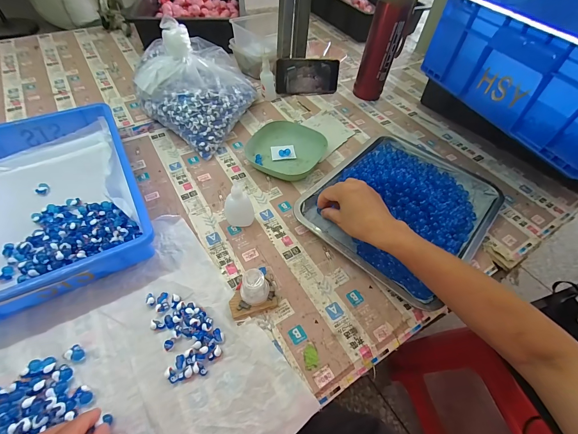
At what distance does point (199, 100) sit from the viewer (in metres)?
0.52

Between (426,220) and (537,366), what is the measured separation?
22.7cm

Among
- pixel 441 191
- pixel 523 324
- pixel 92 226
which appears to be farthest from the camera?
pixel 441 191

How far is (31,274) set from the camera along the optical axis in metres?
0.36

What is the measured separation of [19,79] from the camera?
0.68 metres

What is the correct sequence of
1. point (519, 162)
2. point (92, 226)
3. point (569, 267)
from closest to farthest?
point (92, 226) < point (519, 162) < point (569, 267)

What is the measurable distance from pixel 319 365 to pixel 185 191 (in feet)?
1.16

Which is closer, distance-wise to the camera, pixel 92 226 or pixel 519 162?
pixel 92 226

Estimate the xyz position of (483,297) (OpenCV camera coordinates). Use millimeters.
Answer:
(220, 91, 310)

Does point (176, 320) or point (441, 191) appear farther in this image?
point (441, 191)

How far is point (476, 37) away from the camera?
495 millimetres

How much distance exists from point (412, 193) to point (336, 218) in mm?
156

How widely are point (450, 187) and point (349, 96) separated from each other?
36.7 cm

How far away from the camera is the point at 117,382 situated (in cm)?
31.3

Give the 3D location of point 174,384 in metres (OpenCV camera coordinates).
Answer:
(-0.131, 0.192, 0.313)

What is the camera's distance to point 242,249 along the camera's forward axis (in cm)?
42.8

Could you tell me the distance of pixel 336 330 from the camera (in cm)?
35.9

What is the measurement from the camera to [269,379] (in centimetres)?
32.0

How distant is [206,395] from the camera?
1.016 ft

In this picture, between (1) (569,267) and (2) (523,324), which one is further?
(1) (569,267)

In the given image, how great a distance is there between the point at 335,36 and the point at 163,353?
3.479ft

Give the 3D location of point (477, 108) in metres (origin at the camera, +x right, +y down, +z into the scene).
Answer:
(0.363, -0.209, 0.532)

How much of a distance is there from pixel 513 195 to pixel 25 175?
0.89 metres
